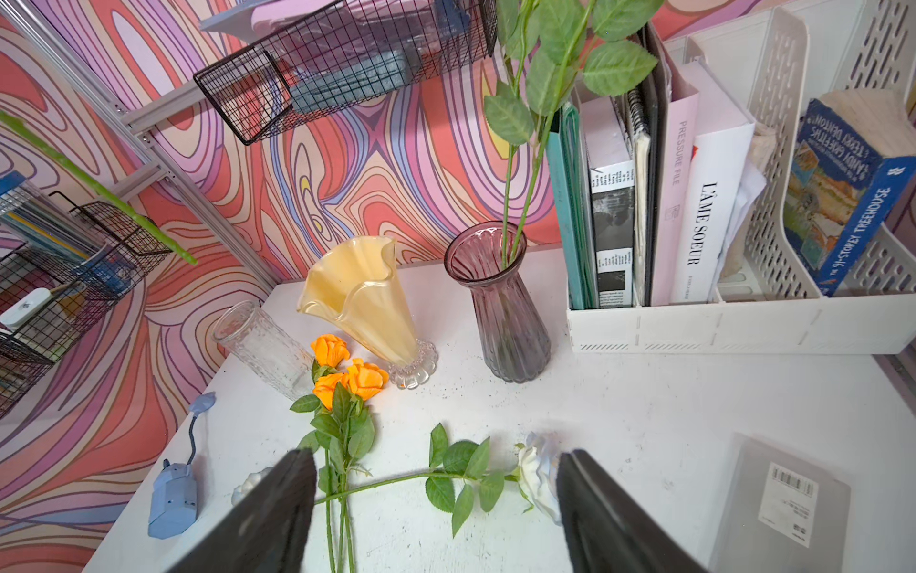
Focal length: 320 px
Ignoring sideways offset, the creamy yellow vase is ahead of the fingertips along the gripper's axis by 10.9 inches.
The left/right gap between the gripper fingers and the creamy yellow vase measures 4.3 inches to the left.
